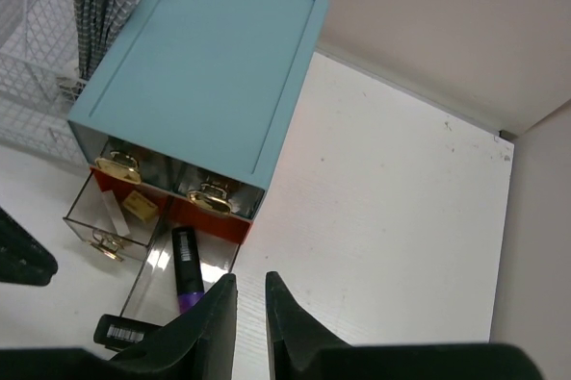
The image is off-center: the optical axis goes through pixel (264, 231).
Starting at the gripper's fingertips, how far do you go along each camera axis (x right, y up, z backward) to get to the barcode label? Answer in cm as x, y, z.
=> (-10.5, -6.7, -16.5)
